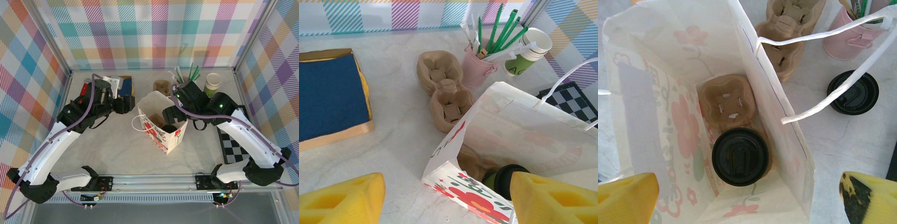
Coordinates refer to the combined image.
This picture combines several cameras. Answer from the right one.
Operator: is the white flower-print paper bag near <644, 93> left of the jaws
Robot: Yes.
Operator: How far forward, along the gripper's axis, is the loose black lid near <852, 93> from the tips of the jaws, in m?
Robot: It's 0.290m.
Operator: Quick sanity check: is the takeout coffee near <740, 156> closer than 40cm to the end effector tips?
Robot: Yes.
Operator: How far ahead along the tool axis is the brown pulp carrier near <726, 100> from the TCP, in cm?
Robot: About 31.8cm, forward only.
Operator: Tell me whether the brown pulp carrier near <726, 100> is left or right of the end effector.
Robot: That's left.
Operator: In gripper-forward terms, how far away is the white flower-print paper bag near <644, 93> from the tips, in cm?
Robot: 11.0cm along the approach axis.
